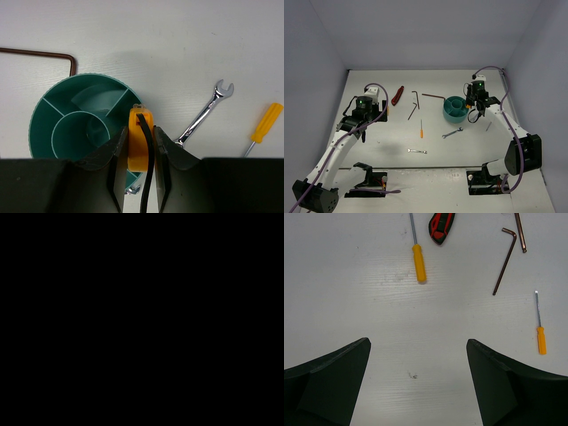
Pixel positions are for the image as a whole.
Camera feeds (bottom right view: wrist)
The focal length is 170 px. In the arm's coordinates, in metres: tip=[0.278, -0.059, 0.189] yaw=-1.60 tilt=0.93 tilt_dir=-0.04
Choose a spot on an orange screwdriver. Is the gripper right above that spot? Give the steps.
Orange screwdriver: pixel (418, 261)
Where the gripper would land: (420, 336)
Gap right in the picture: about -0.004 m
Gap up in the picture: about 0.133 m
Picture right, in the arm's axes = (cos(yaw), sin(yaw)) = (cos(-1.60), sin(-1.60)) = (-0.029, -1.000)
Picture up, in the arm's axes = (-sin(yaw), cos(yaw)) = (1.000, -0.029)
Move = gap right * picture right + gap up * picture up = -0.004 * (-0.029, -1.000) + 0.133 * (1.000, -0.029) = (0.133, 0.000) m
Target = tip + move = (0.278, -0.059) + (0.133, 0.000) = (0.411, -0.059) m
Distance to move = sqrt(0.133^2 + 0.000^2) = 0.133 m
Lined up (within 0.02 m)? 0.133 >= 0.02, so no
